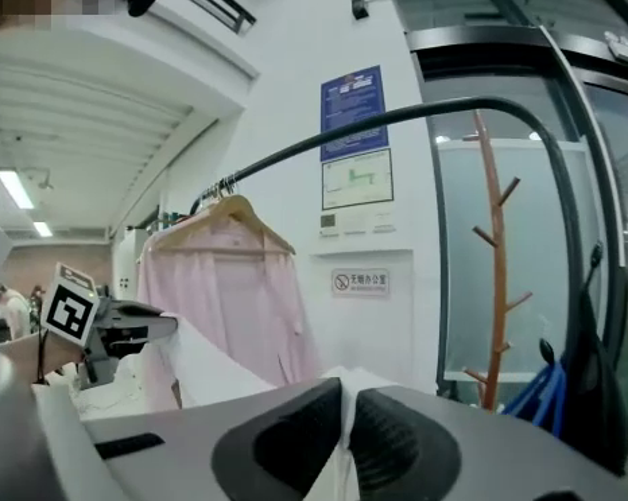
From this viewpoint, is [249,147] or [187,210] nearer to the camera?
[249,147]

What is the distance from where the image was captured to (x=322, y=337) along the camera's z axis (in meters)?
0.88

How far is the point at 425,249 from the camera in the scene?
25.03 inches

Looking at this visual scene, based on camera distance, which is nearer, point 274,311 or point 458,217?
point 274,311

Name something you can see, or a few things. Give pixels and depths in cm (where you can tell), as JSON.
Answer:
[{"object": "rail", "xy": [446, 107], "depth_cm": 27.7}, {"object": "cloth", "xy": [330, 469]}]

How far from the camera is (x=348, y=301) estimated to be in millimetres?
823

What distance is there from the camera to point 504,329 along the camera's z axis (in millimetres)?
384

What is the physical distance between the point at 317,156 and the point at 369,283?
60.3 centimetres

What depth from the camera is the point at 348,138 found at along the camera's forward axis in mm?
813

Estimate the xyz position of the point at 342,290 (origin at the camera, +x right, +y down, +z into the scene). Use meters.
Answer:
(0.121, 0.167, 0.839)

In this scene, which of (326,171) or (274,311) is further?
(326,171)

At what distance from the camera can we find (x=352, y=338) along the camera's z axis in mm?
801

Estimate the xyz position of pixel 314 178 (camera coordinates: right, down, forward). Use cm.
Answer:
(-0.1, -32.0, 89.6)

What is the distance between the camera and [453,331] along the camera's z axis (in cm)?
82.5

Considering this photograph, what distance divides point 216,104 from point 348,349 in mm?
1685

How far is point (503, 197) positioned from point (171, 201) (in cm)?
242.8

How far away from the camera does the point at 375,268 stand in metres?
0.77

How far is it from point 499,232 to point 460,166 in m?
0.67
